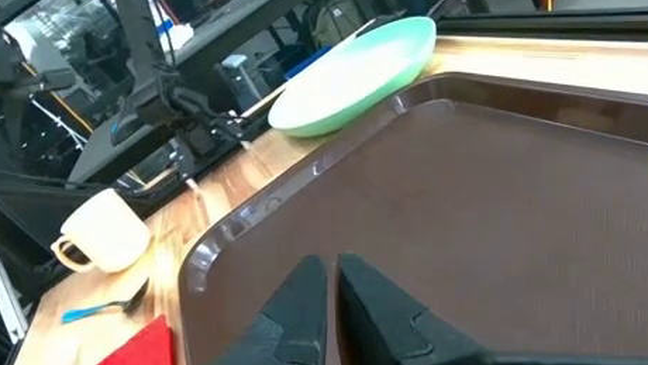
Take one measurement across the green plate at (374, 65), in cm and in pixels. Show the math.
True size ~ 24.0 cm
Edge pixels: (275, 127), (434, 25)
Apparent size = sqrt((434 - 275)**2 + (127 - 25)**2) = 189 px
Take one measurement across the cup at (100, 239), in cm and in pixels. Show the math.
True size ~ 10.1 cm
Edge pixels: (74, 211), (125, 267)
Apparent size = sqrt((125 - 74)**2 + (267 - 211)**2) = 76 px
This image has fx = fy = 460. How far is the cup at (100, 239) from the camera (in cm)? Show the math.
Depth = focal length * true size / apparent size = 460 * 10.1 / 76 = 61.1 cm
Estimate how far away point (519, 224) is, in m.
0.30
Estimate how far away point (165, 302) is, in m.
0.50
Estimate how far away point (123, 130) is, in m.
1.09
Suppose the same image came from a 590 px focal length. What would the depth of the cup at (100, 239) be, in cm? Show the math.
Depth = focal length * true size / apparent size = 590 * 10.1 / 76 = 78.4 cm
